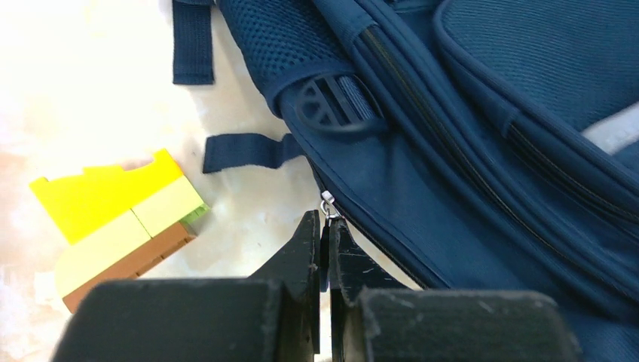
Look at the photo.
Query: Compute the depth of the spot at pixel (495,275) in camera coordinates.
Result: approx. 12.6 centimetres
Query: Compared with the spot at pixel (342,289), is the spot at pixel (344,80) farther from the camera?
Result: yes
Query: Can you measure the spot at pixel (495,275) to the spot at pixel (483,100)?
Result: approx. 7.0 centimetres
